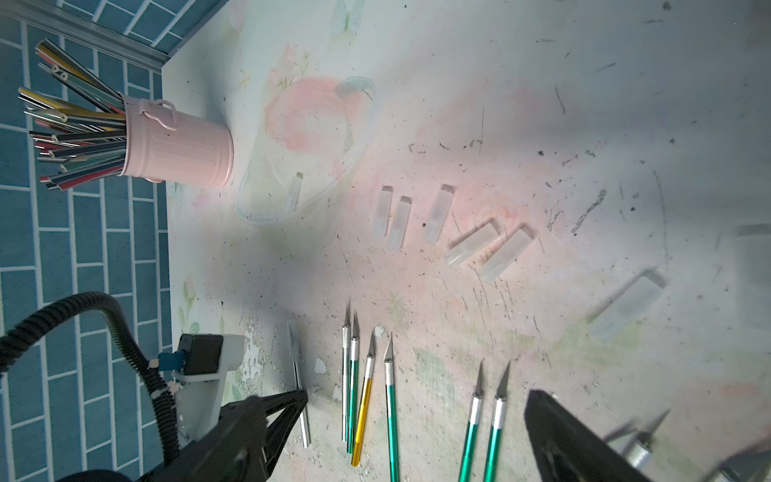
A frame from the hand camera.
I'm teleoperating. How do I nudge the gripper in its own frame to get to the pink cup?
27.2 cm left, 4.1 cm up and 30.4 cm forward.
